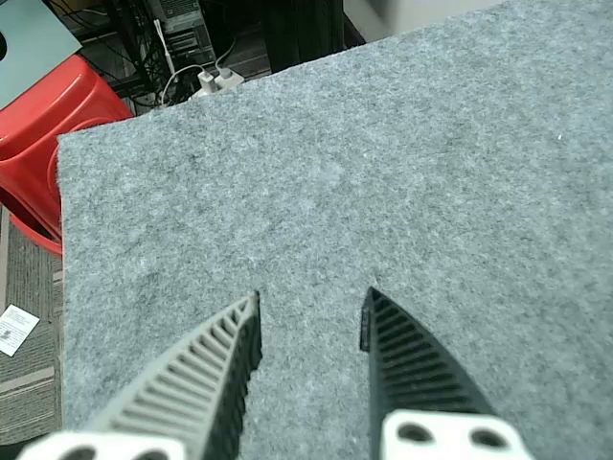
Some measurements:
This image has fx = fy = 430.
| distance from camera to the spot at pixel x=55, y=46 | 65.7 cm. |
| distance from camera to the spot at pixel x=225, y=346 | 10.4 cm. |
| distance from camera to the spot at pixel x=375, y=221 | 22.3 cm. |
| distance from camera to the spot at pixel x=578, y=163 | 23.0 cm. |
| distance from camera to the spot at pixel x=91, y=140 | 26.6 cm. |
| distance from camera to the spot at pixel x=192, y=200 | 23.9 cm. |
